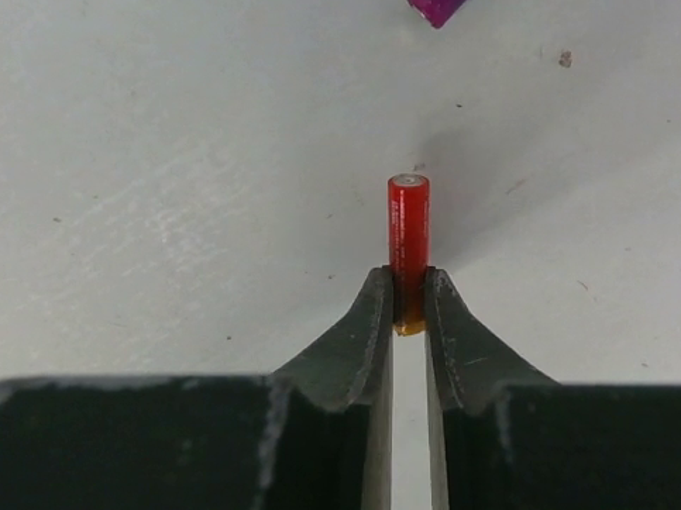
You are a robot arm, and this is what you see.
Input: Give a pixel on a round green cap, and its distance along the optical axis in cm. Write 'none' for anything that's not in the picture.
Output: none
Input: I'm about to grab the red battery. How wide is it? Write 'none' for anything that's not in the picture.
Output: about 1.0 centimeters
